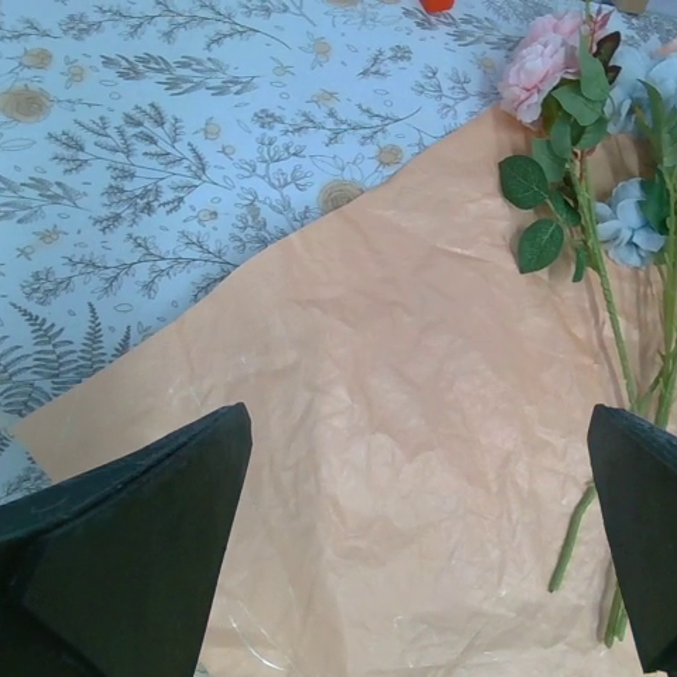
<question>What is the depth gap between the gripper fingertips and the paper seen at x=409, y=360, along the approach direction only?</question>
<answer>~16.8 centimeters</answer>
